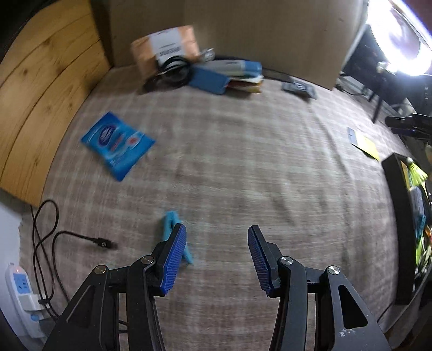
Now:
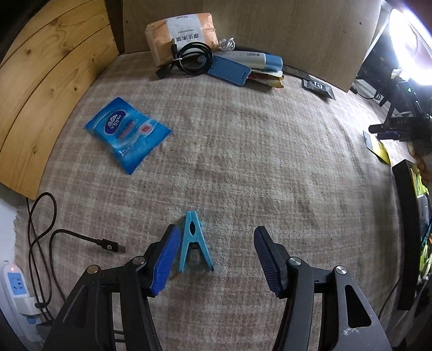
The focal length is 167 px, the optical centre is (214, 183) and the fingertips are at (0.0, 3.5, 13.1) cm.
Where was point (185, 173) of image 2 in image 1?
[167, 178]
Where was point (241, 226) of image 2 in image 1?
[217, 224]
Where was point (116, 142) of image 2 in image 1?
[108, 153]
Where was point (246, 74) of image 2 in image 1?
[225, 83]
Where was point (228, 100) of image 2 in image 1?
[207, 108]
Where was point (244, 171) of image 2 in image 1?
[220, 173]
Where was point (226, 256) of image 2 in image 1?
[204, 251]
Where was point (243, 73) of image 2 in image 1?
[222, 81]
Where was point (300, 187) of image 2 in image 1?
[275, 186]
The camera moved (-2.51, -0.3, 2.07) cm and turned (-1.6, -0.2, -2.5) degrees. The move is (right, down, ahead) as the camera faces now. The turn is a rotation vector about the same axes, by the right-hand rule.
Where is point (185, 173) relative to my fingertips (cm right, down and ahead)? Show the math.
Same point in image 1: (167, 178)
Lens distortion: too large to triangulate
Depth ≈ 17.6 cm
Right of the camera = (x − centre x) × depth / focal length = (185 − 214) × 17.6 / 167 = -3.1 cm
Down from the camera = (y − centre y) × depth / focal length = (173 − 183) × 17.6 / 167 = -1.1 cm
From the fingertips = (right, down, depth) − fingertips = (-3.1, -1.1, 17.6) − (0.0, 3.5, 13.1) = (-3.1, -4.6, 4.5) cm
If I closed now, would that point be between the fingertips? no
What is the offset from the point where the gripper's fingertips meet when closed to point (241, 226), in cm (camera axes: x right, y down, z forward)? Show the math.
Same point in image 1: (217, 224)
Lens distortion: small
Corrected for the turn = (217, 224) rotated by (1.6, 0.2, 2.5) degrees = (216, 219)
Shift in x = 216 − 241 = -25 px
Pixels from centre = 216 − 214 = 2 px
Depth = (focal length × move right − pixels from centre × move ahead) / shift = (167 × (-2.51) − 2 × 2.07) / (-25) = (-419.17 − 4.14) / (-25) = -423.31 / (-25) = 16.9 cm
Right of the camera ≈ 2.8 cm
Down from the camera ≈ 4.5 cm
From the fingertips = (right, down, depth) − fingertips = (2.8, 4.5, 16.9) − (0.0, 3.5, 13.1) = (2.8, 1.0, 3.8) cm
If I closed now, would that point be between the fingertips? no
